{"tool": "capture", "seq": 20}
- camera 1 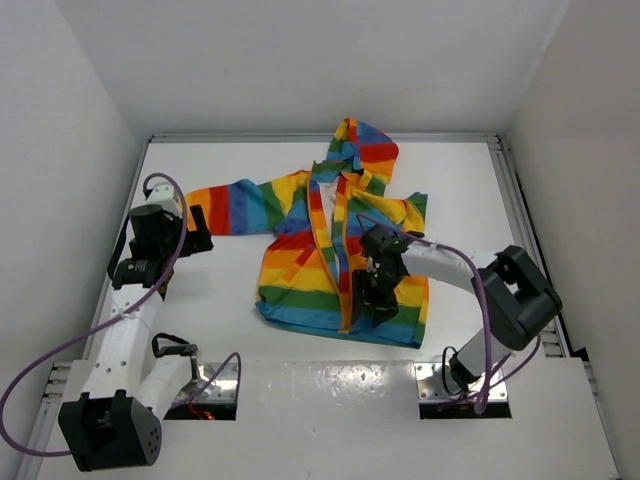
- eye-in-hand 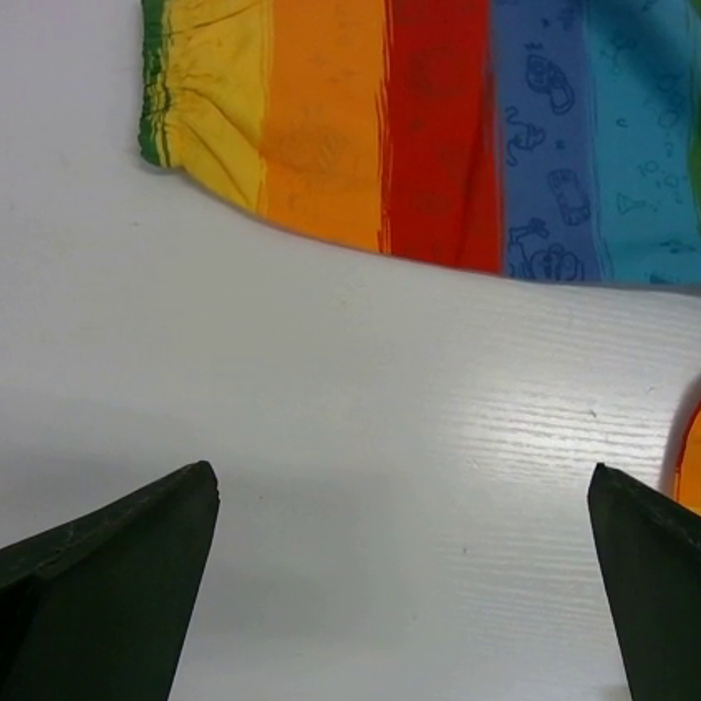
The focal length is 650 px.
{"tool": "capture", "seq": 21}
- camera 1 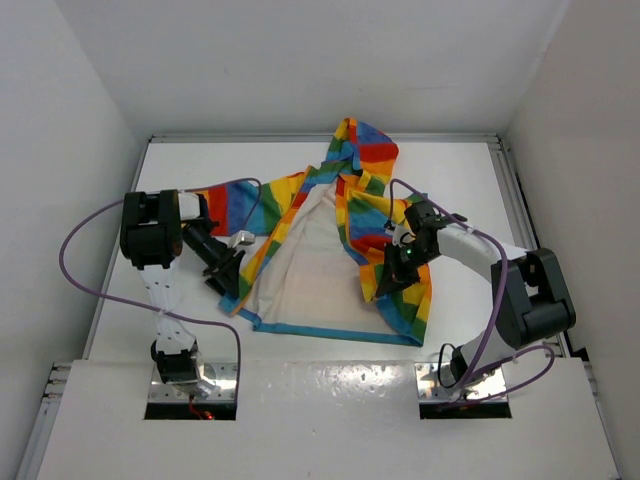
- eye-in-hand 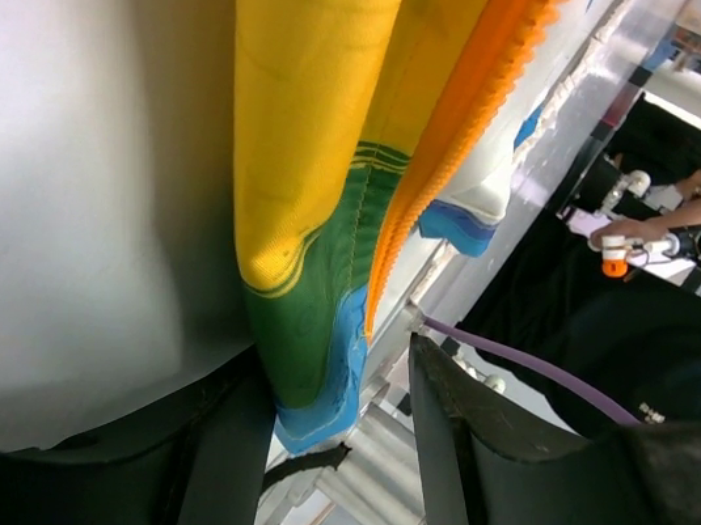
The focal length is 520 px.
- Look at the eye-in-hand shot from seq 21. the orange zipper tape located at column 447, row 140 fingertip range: 7.4 cm
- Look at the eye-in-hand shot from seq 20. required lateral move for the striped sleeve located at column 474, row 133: right
